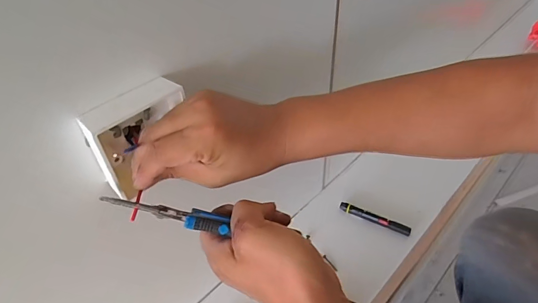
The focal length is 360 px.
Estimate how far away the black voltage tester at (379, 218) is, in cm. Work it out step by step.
Endpoints: (339, 205), (411, 233)
Physical span ≈ 14.6 cm
Apparent span = √((411 − 339)² + (233 − 205)²) = 77 px
Distance from the camera = focal length × physical span ÷ apparent span = 360 × 14.6 ÷ 77 = 68.3 cm
